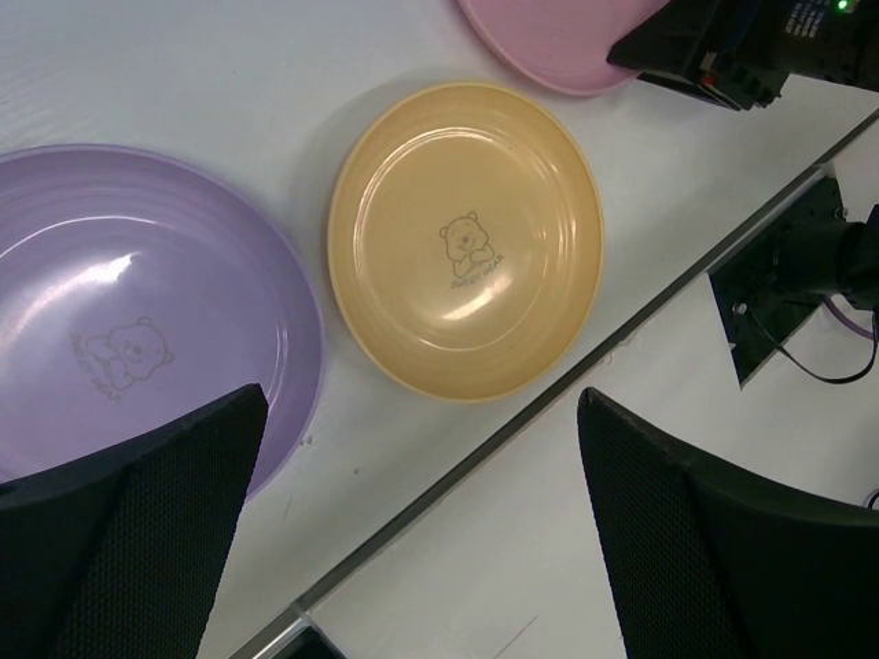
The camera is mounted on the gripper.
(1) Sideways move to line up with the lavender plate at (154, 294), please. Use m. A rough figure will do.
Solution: Left by 0.14 meters
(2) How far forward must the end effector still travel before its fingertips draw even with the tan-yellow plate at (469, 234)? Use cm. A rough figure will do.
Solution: 20 centimeters
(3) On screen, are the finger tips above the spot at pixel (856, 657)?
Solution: Yes
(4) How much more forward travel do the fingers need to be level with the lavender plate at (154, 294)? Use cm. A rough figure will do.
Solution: 11 centimeters
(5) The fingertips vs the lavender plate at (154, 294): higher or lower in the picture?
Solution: Lower
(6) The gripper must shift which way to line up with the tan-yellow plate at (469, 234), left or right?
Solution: Right
